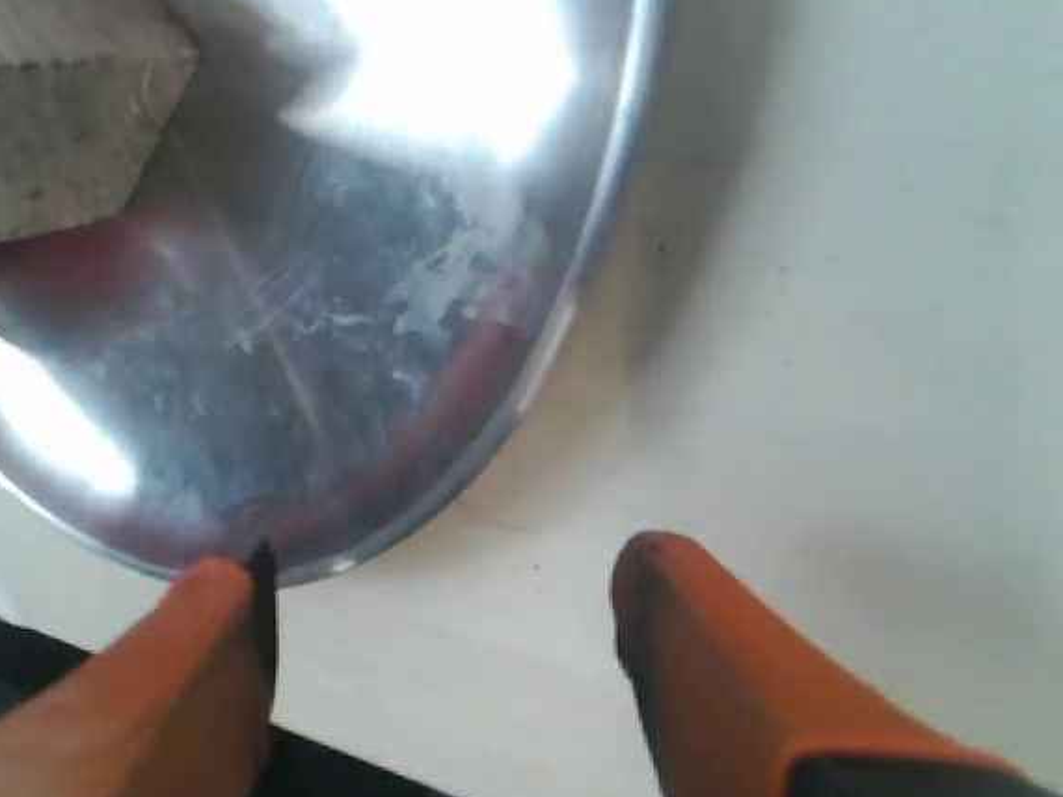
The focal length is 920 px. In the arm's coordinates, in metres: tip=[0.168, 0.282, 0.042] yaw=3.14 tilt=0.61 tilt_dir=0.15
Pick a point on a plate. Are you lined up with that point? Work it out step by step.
Plate: pixel (315, 324)
Spot straight below the gripper: (613, 460)
Gap right in the image ≈ -0.063 m
Gap up in the image ≈ 0.009 m
Image right, in the arm's axes = (cos(yaw), sin(yaw)) = (cos(3.14), sin(3.14)) = (-1.000, 0.002)
Image up, in the arm's axes = (-sin(yaw), cos(yaw)) = (-0.002, -1.000)
Move = gap right × image right + gap up × image up = -0.063 × (-1.000, 0.002) + 0.009 × (-0.002, -1.000) = (0.063, -0.009) m
Goal = tip + move = (0.168, 0.282) + (0.063, -0.009) = (0.231, 0.273) m
Distance to move = √(0.063² + (-0.009)²) = 0.064 m
Lined up (within 0.02 m)? 0.064 ≥ 0.02, so no
